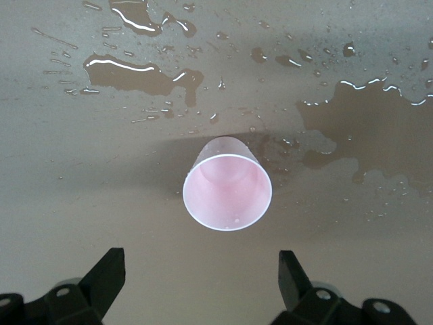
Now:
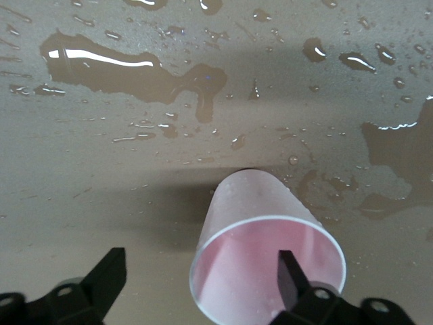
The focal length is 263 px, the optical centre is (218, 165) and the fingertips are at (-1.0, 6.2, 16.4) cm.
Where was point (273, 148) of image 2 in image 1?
[238, 121]
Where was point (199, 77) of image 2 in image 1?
[185, 77]
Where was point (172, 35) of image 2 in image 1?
[166, 51]
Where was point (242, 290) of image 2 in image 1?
[218, 209]
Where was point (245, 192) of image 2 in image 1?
[215, 146]
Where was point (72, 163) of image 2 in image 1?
[105, 139]
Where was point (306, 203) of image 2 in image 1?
[264, 158]
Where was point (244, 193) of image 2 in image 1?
[214, 147]
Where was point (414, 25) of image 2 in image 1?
[321, 36]
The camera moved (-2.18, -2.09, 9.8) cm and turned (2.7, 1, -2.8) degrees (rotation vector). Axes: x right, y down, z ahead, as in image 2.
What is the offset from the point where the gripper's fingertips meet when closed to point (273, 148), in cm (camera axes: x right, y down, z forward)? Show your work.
Match in image 1: (238, 121)
Lens distortion: small
With the camera's turn undone = (238, 121) rotated by (-2.7, -1, 2.8) degrees = (235, 135)
Disparity in x = 235 - 273 = -38 px
Pixels from centre = 235 - 218 = 17 px
Depth = (focal length * move right - pixels from centre * move ahead) / disparity = (263 * (-2.18) - 17 * 9.8) / (-38) = (-573.34 - 166.6) / (-38) = -739.94 / (-38) = 19.5 cm
Right of the camera = (x - centre x) * depth / focal length = (273 - 218) * 19.5 / 263 = 4.1 cm
Down from the camera = (y - centre y) * depth / focal length = (148 - 165) * 19.5 / 263 = -1.3 cm
From the fingertips = (right, down, depth) - fingertips = (4.1, -1.3, 19.5) - (-1.0, 6.2, 16.4) = (5.1, -7.5, 3.1) cm
Between the fingers? no
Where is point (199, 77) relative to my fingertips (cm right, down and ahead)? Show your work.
Match in image 1: (185, 77)
Lens distortion: small
With the camera's turn undone = (185, 77) rotated by (-2.7, -1, 2.8) degrees = (185, 89)
Disparity in x = 185 - 199 = -14 px
Pixels from centre = 185 - 218 = -33 px
Depth = (focal length * move right - pixels from centre * move ahead) / disparity = (263 * (-2.18) - (-33) * 9.8) / (-14) = (-573.34 - (-323.4)) / (-14) = -249.94 / (-14) = 17.9 cm
Right of the camera = (x - centre x) * depth / focal length = (199 - 218) * 17.9 / 263 = -1.3 cm
Down from the camera = (y - centre y) * depth / focal length = (77 - 165) * 17.9 / 263 = -6.0 cm
From the fingertips = (right, down, depth) - fingertips = (-1.3, -6.0, 17.9) - (-1.0, 6.2, 16.4) = (-0.3, -12.2, 1.5) cm
Between the fingers? no
